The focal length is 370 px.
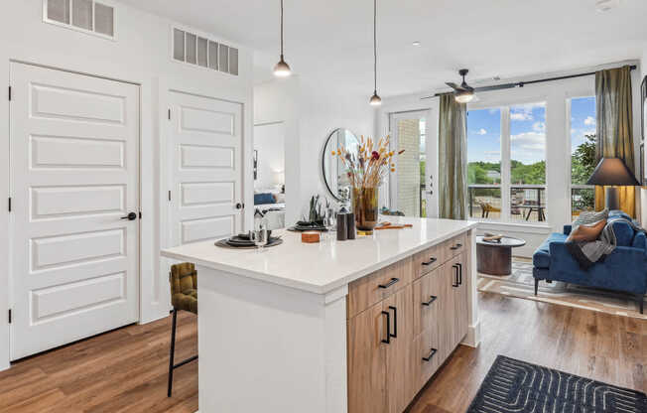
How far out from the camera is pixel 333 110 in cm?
571

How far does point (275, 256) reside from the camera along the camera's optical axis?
5.27 feet

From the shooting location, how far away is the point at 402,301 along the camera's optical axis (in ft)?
5.55

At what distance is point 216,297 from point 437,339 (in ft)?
4.05

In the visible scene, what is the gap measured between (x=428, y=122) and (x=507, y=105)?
1241 millimetres

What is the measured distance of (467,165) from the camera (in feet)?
19.6

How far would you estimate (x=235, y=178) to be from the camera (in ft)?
12.8

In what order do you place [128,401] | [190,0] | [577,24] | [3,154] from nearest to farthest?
1. [128,401]
2. [3,154]
3. [190,0]
4. [577,24]

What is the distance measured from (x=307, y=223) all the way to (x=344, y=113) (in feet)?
13.0

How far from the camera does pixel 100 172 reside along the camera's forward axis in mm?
2877

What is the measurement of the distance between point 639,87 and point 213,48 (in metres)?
4.96

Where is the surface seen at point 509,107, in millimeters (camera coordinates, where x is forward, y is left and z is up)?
(5684, -2844, 1509)

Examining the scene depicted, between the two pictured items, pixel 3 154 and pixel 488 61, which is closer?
pixel 3 154

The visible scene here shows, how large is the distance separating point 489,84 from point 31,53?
216 inches

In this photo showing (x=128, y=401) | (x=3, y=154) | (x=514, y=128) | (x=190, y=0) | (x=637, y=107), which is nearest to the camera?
(x=128, y=401)

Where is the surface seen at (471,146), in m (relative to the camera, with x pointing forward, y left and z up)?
(6.02, -2.40, 0.97)

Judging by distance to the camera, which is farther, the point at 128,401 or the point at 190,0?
the point at 190,0

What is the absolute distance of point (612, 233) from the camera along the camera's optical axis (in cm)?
336

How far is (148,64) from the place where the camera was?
313 cm

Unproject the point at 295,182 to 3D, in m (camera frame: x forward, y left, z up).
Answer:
(5.12, 0.39, 0.34)

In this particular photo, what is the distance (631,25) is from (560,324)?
2903 mm

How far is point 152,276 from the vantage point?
3223mm

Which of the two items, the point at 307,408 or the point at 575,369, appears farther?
the point at 575,369
